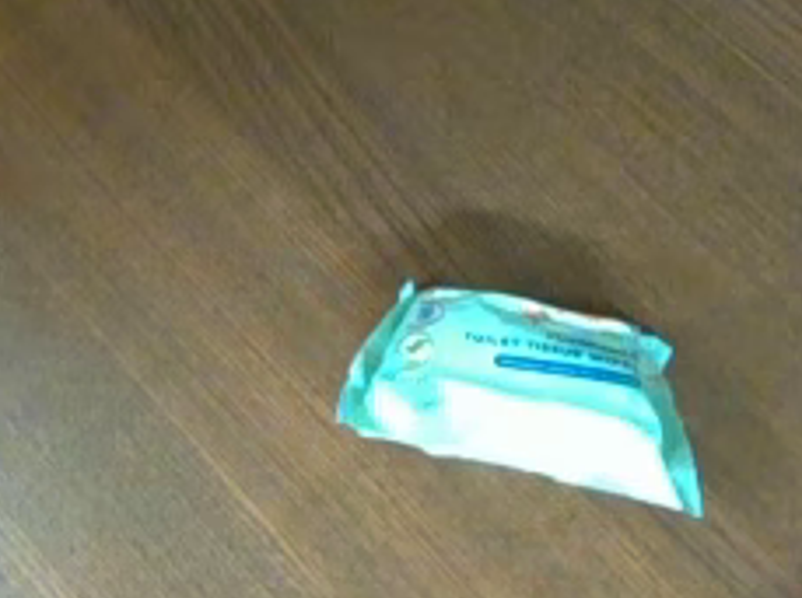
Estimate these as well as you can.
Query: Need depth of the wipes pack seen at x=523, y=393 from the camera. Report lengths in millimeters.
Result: 386 millimeters
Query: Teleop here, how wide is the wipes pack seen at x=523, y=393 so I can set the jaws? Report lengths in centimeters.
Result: 5.9 centimeters
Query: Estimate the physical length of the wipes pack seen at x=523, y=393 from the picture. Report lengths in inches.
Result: 4.5 inches
